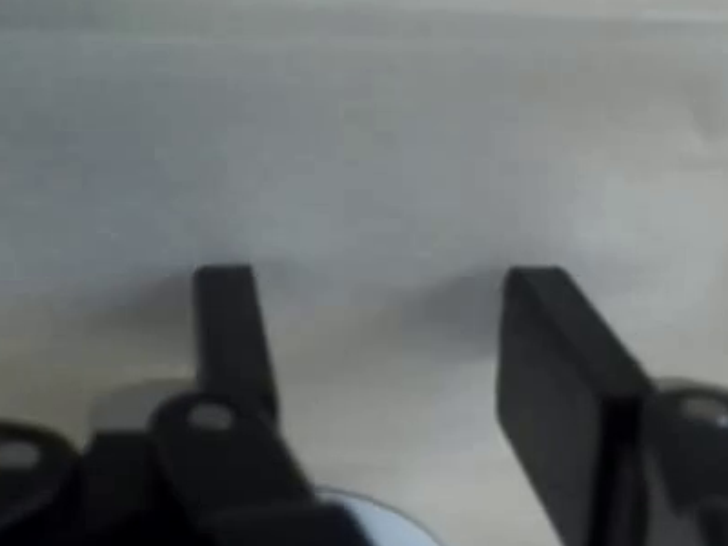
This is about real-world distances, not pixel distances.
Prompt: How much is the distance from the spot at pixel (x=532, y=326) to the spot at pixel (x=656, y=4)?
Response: 40 millimeters

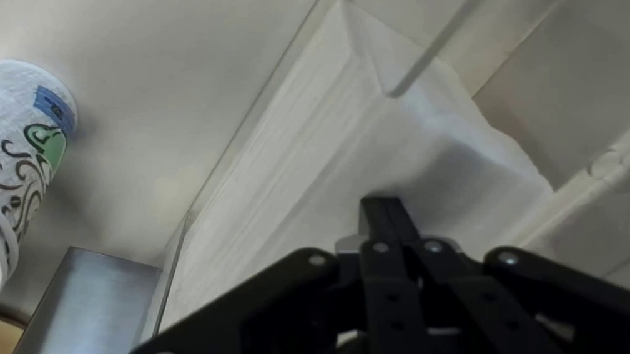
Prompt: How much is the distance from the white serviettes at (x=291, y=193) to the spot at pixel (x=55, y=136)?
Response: 152 millimeters

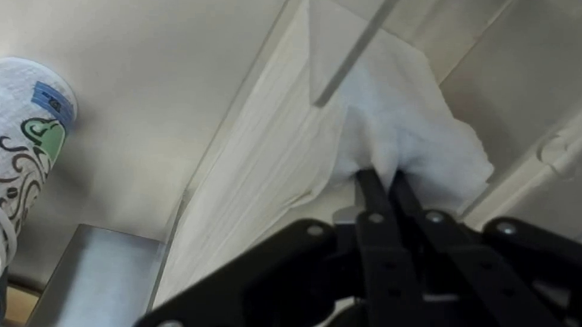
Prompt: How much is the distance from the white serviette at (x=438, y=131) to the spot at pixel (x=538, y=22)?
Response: 103 millimeters

